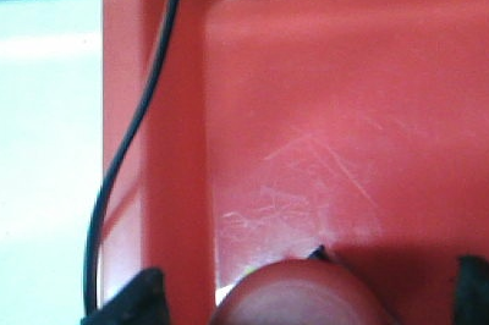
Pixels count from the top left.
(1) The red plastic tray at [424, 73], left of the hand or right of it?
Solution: Hmm, right.
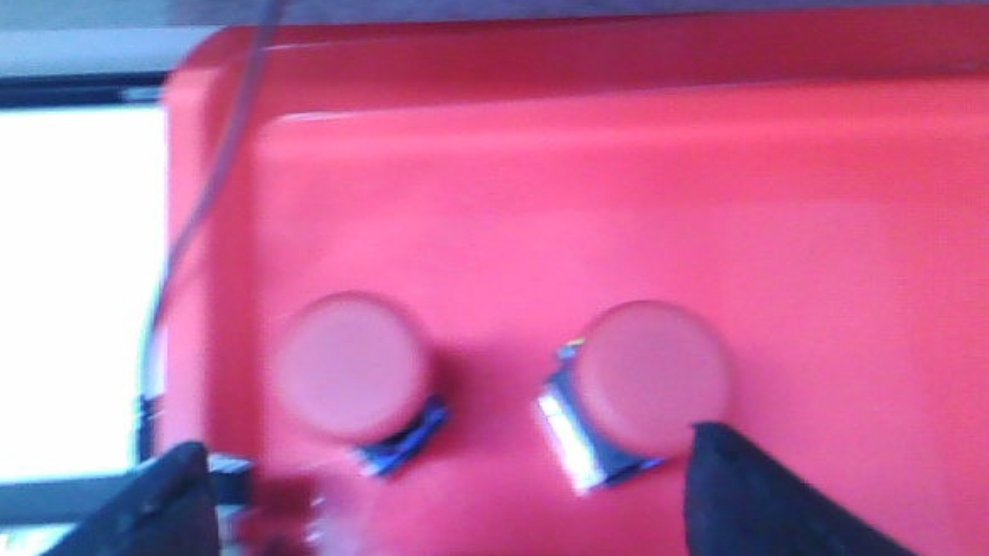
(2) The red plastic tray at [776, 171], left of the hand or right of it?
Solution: Hmm, right.
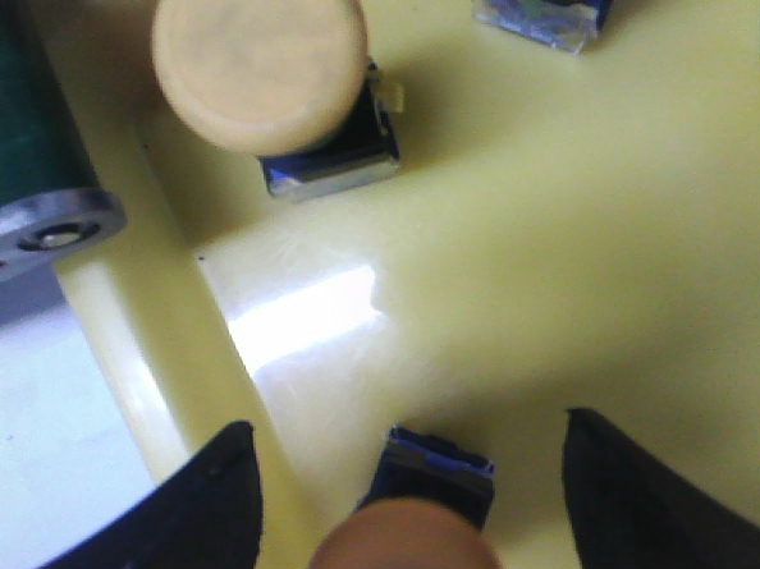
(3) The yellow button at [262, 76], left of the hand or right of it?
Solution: Hmm, left.
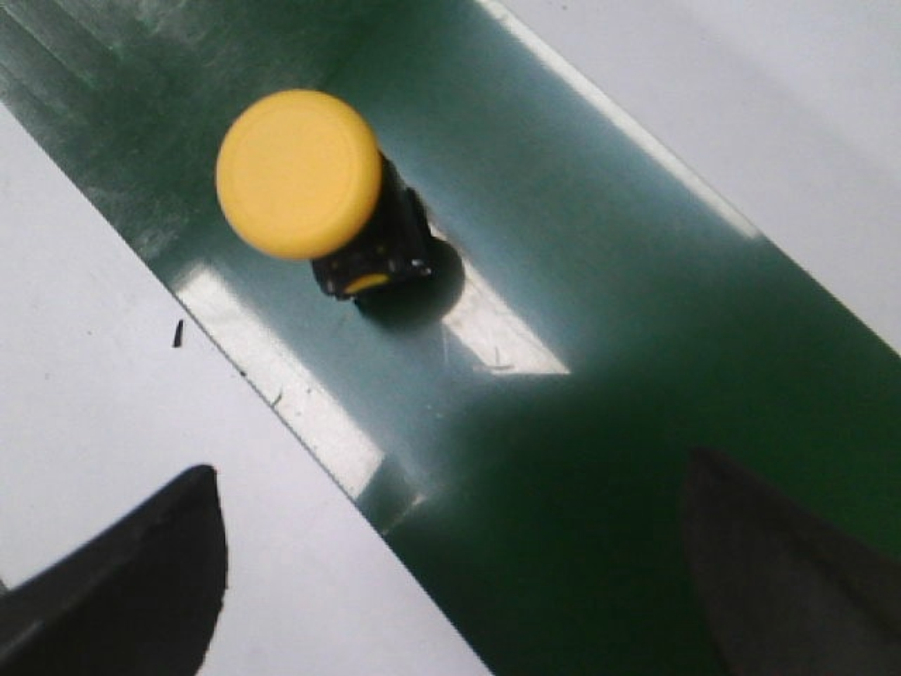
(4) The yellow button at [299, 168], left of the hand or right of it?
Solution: Hmm, left.
